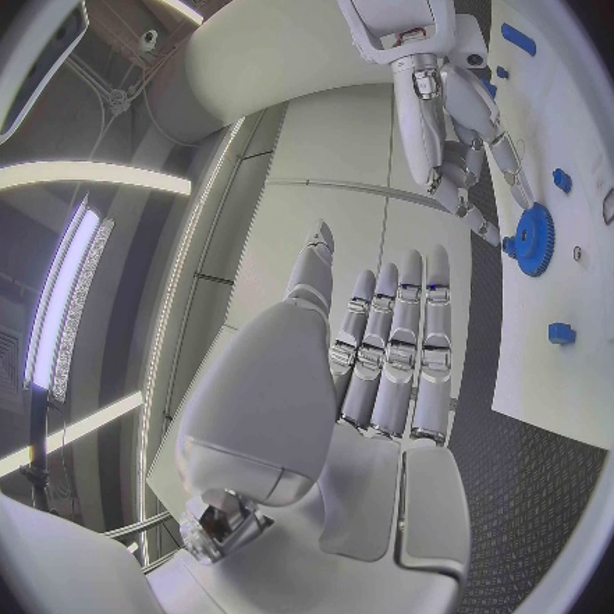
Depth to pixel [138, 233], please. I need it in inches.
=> 49.7 inches
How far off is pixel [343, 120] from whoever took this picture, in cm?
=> 110.2 centimetres
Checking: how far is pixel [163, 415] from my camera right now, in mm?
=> 1624 millimetres
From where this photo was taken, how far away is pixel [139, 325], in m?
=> 1.336 metres
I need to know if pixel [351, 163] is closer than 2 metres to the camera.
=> yep
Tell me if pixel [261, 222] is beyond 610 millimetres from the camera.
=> yep
